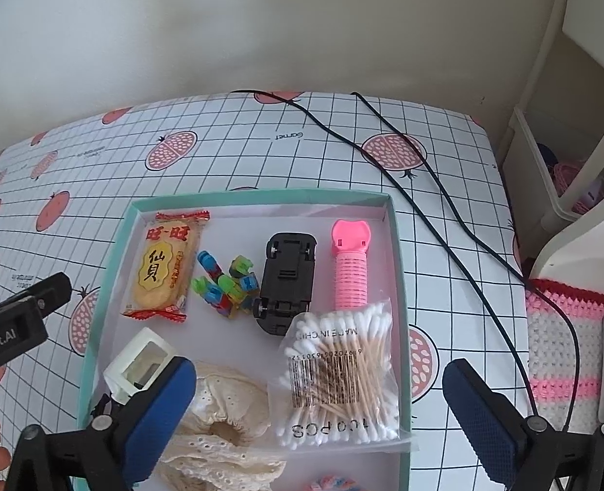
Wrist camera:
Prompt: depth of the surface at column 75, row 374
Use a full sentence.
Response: The distance from the camera to the surface at column 75, row 374 is 195 mm.

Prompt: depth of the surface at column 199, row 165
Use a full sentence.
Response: The distance from the camera to the surface at column 199, row 165 is 306 mm.

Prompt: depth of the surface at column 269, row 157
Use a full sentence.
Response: The distance from the camera to the surface at column 269, row 157 is 301 mm.

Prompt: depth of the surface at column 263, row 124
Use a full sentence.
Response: The distance from the camera to the surface at column 263, row 124 is 333 mm.

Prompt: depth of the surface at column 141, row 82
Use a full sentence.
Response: The distance from the camera to the surface at column 141, row 82 is 452 mm.

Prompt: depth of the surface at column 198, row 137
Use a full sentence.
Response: The distance from the camera to the surface at column 198, row 137 is 335 mm.

